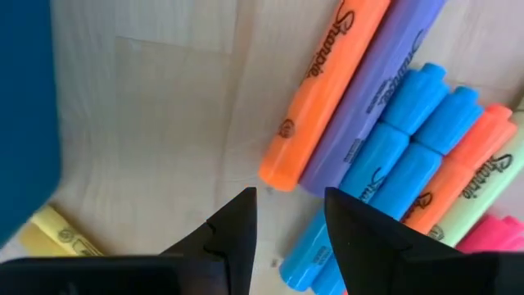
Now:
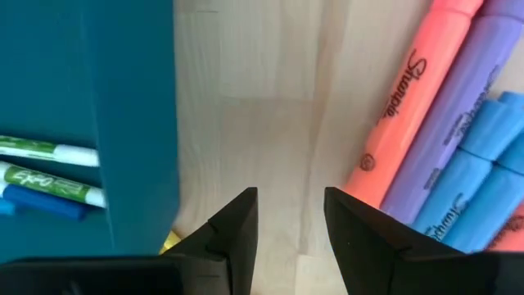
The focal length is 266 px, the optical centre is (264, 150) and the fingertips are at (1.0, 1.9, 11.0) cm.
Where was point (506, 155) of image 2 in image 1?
[422, 129]
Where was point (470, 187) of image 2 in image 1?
[388, 161]
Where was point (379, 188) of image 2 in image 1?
[299, 158]
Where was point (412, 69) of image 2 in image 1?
[339, 22]
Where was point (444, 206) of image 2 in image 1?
[364, 182]
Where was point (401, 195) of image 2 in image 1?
[321, 167]
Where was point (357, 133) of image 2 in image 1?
[278, 96]
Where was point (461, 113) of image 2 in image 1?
[385, 79]
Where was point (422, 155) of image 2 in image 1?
[345, 124]
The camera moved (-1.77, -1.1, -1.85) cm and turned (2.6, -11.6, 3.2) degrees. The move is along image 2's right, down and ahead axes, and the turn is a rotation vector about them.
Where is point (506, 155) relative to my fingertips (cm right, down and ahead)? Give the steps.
Match in image 1: (422, 129)
Lens distortion: small
With the camera's turn undone = (422, 129) rotated by (-2.6, 11.6, -3.2) degrees = (504, 127)
Parallax in y = 127 - 155 = -28 px
Pixels from centre = 127 - 150 = -23 px
Depth = (focal length × move down - pixels from centre × move ahead) / parallax = (266 × (-1.1) - (-23) × (-1.85)) / (-28) = (-292.6 - 42.55) / (-28) = -335.15 / (-28) = 12.0 cm
Right of the camera ≈ 11.1 cm
Down from the camera ≈ 0.2 cm
Offset = (right, down, depth) - fingertips = (11.1, 0.2, 12.0) - (1.0, 1.9, 11.0) = (10.1, -1.7, 1.0) cm
Would the fingertips close on that exact spot? no
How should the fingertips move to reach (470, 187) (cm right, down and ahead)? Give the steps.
Match in image 1: (388, 161)
Lens distortion: small
With the camera's turn undone = (388, 161) rotated by (-2.6, 11.6, -3.2) degrees = (463, 166)
Parallax in y = 166 - 187 = -21 px
Pixels from centre = 166 - 150 = 16 px
Depth = (focal length × move down - pixels from centre × move ahead) / parallax = (266 × (-1.1) - 16 × (-1.85)) / (-21) = (-292.6 - (-29.6)) / (-21) = -263 / (-21) = 12.5 cm
Right of the camera = (x - centre x) × depth / focal length = (470 - 264) × 12.5 / 266 = 9.7 cm
Down from the camera = (y - centre y) × depth / focal length = (187 - 150) × 12.5 / 266 = 1.7 cm
Offset = (right, down, depth) - fingertips = (9.7, 1.7, 12.5) - (1.0, 1.9, 11.0) = (8.7, -0.2, 1.5) cm
Would the fingertips close on that exact spot? no
